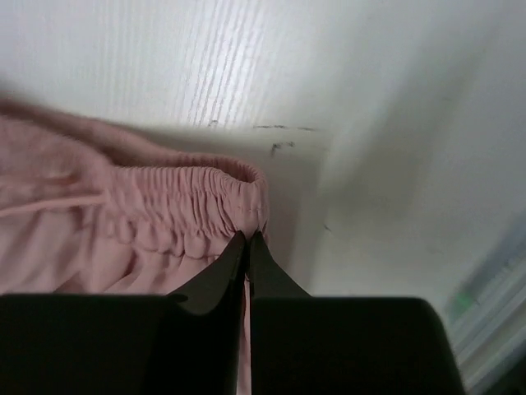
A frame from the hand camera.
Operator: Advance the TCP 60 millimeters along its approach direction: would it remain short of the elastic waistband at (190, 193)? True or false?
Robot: False.
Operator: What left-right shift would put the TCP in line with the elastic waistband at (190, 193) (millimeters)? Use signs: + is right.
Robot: -34
